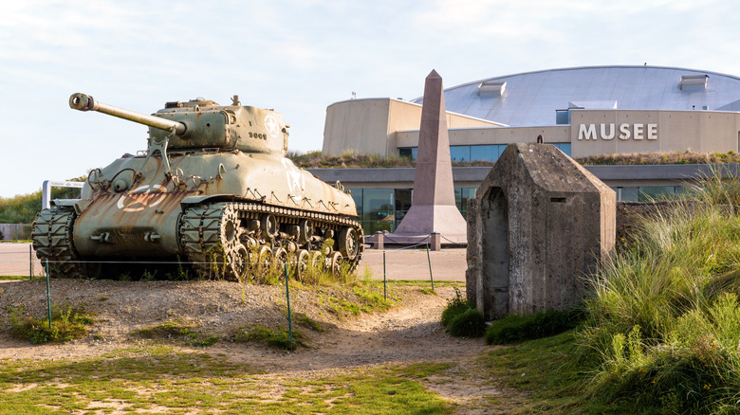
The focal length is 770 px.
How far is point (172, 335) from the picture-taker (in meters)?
10.4

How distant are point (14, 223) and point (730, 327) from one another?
45.0 m

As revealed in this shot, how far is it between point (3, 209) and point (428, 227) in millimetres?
30398

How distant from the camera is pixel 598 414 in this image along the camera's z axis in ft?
18.9

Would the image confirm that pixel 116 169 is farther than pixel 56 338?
Yes

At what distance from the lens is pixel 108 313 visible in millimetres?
10875

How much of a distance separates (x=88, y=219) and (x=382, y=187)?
28.9m

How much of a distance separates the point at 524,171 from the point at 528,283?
144 centimetres

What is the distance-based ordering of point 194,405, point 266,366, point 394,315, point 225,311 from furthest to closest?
point 394,315 → point 225,311 → point 266,366 → point 194,405

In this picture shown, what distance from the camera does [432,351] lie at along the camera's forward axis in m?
9.78

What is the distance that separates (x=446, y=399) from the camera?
23.0ft

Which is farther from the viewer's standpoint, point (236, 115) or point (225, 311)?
point (236, 115)

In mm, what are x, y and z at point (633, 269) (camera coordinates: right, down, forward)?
(2811, 663, 8211)

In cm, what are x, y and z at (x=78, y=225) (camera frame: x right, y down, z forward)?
(-506, 30, 1334)

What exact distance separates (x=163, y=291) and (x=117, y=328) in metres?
1.37

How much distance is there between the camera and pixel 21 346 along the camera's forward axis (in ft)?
32.8

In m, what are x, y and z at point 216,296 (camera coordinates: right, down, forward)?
(-2.31, 1.34, 11.60)

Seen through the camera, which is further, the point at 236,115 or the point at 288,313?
the point at 236,115

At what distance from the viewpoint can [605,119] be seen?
43.1 metres

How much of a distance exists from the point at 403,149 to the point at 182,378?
130 ft

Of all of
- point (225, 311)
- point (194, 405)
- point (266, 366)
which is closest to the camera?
point (194, 405)

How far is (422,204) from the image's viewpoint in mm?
30672

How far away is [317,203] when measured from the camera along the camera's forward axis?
54.0 feet
